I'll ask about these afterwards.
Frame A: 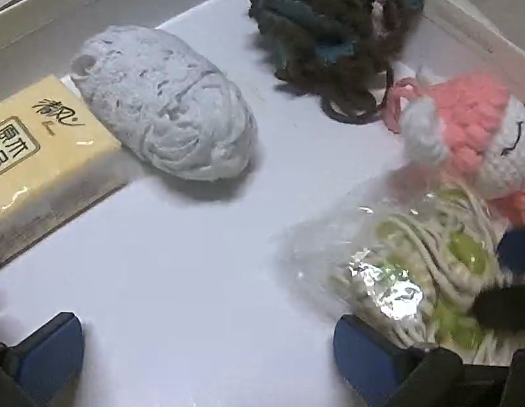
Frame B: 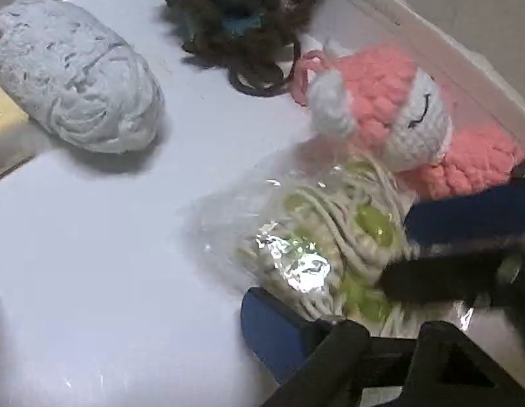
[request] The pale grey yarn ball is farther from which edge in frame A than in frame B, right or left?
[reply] left
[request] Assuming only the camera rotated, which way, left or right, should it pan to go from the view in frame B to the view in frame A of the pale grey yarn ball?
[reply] left
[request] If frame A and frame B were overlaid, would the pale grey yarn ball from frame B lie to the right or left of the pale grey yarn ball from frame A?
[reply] left
